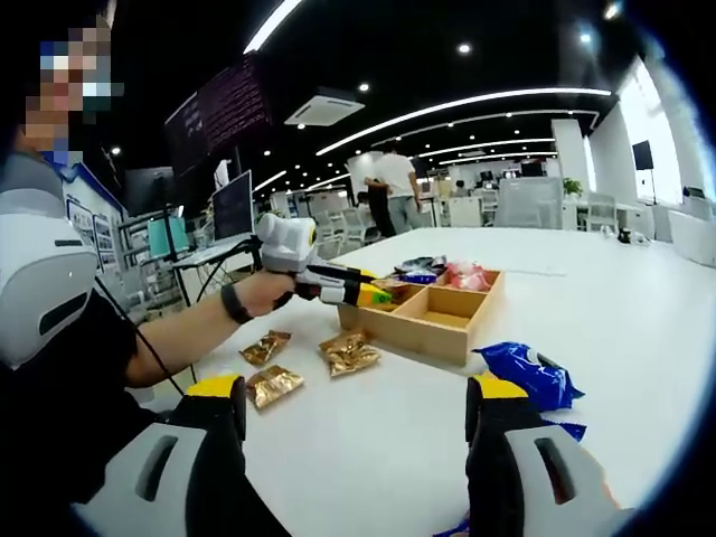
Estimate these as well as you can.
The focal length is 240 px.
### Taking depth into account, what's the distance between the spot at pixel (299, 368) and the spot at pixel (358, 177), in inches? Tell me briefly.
approx 210.3 inches

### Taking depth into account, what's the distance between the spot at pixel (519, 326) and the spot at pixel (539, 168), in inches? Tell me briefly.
approx 253.8 inches

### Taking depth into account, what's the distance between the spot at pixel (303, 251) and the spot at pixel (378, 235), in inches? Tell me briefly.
approx 132.7 inches

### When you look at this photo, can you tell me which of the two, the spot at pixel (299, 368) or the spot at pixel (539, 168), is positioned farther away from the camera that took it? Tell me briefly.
The spot at pixel (539, 168).

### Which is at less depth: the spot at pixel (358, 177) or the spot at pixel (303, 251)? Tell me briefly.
I'd say the spot at pixel (303, 251).

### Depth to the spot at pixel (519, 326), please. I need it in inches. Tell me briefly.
That's 10.4 inches.

